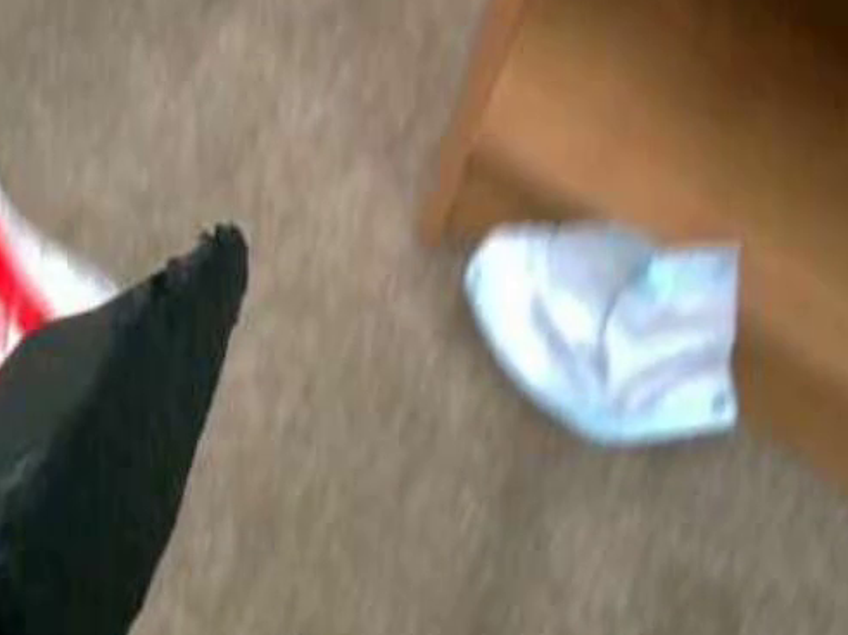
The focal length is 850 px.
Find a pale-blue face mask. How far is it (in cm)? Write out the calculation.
Location: (608, 333)
Endpoints: (482, 334), (734, 334)
Apparent size = 734 - 482 = 252 px
True size ≈ 12.0 cm
Depth = focal length * true size / apparent size = 850 * 12.0 / 252 = 40.5 cm
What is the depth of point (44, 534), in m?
0.074
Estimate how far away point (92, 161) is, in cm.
39.4
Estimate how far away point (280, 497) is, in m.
0.359
